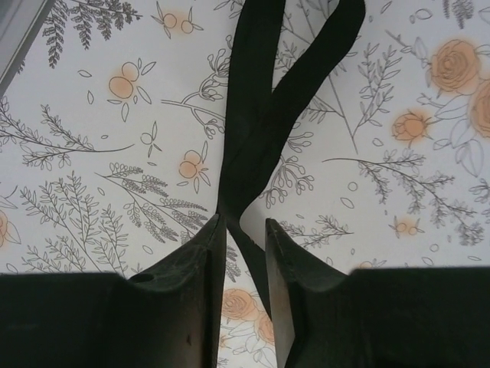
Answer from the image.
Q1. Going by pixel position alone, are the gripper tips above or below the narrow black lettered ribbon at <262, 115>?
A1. below

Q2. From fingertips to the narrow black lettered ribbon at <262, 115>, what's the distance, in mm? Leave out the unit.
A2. 62

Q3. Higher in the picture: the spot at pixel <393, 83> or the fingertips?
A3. the spot at pixel <393, 83>

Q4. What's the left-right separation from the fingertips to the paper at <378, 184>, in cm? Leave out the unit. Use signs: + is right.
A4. 8.5

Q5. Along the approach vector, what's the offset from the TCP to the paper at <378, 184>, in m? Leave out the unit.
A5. 0.041

